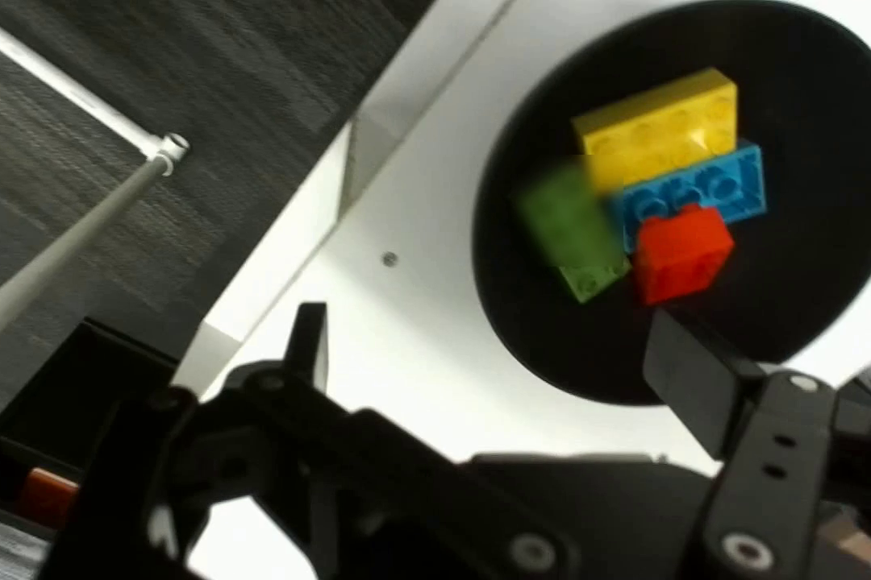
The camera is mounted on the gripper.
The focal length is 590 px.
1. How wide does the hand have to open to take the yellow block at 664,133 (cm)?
3.6
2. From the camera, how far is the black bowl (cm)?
27.4
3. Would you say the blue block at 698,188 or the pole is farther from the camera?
pole
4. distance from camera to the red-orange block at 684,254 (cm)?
25.6
